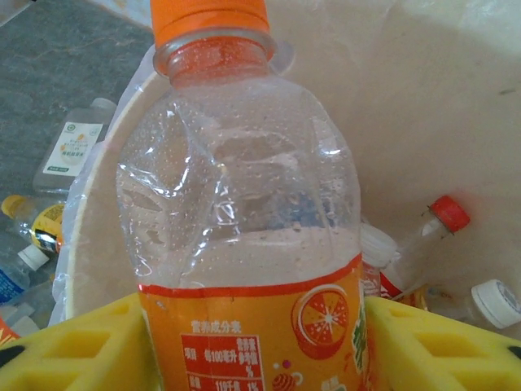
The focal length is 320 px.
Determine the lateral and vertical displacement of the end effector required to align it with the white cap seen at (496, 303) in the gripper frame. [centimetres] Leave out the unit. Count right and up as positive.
(+16.0, -9.1)
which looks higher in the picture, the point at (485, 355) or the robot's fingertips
the robot's fingertips
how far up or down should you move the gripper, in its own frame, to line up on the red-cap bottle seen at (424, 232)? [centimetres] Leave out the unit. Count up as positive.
-7.9
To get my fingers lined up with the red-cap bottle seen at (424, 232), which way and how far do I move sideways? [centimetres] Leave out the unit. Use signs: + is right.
+13.9
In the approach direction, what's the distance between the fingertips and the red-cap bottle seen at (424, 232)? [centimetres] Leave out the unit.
16.3
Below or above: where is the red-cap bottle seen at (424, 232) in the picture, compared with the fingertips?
above
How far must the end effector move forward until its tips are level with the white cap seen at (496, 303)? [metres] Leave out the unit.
0.093
